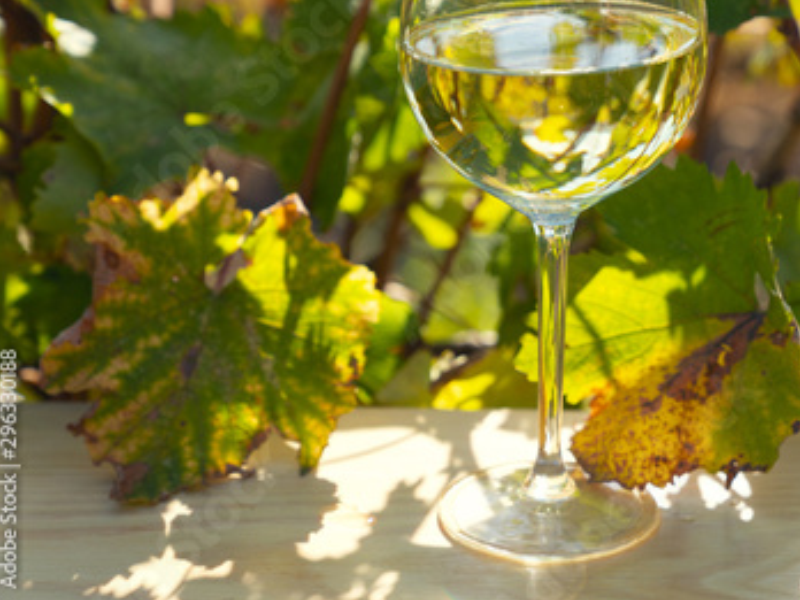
Input: In this image, which is closer: the autumn leaf on table near (210, 336) or the wine glass near (552, 116)?
Output: The wine glass
Input: Tell me the width of the autumn leaf on table near (210, 336) in the real world.
Output: 10.4 centimeters
Input: Width across the glass stem near (550, 362), please.
Output: 0.7 centimeters
Input: What does the glass foot near (543, 522) measure lengthwise?
Output: 6.9 centimeters
Input: Whats the length of the white wine near (555, 95)
Output: 8.3 centimeters
